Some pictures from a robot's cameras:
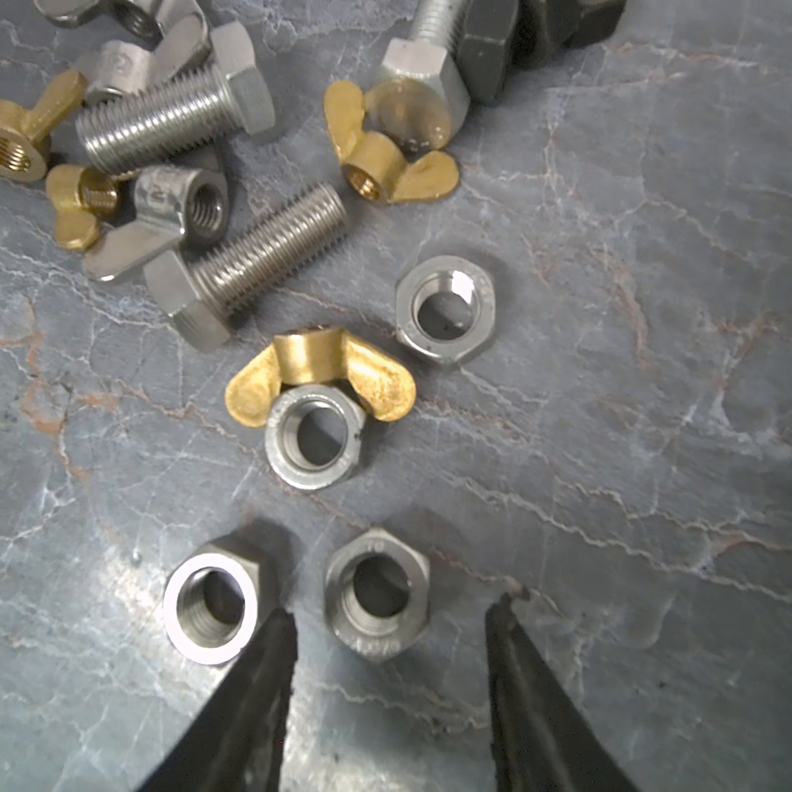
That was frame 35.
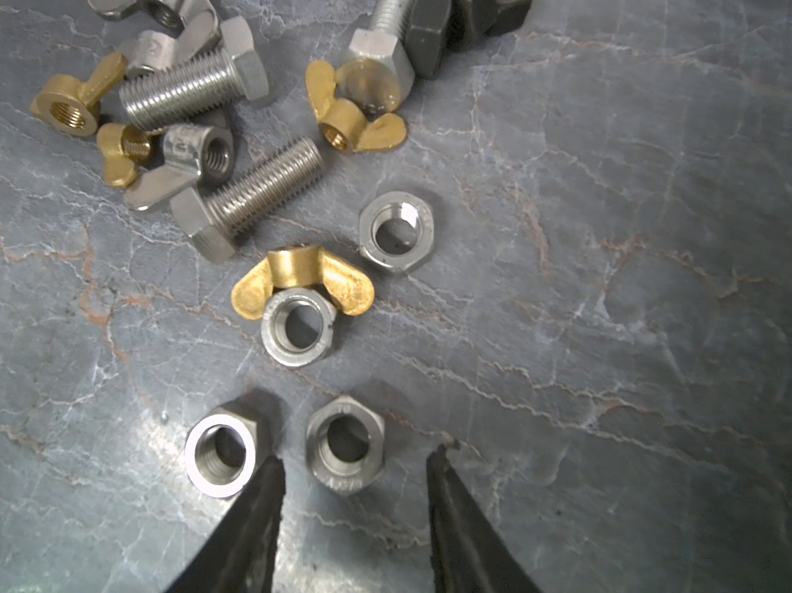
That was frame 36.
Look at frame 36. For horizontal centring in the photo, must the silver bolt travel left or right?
Right.
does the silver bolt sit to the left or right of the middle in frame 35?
Left.
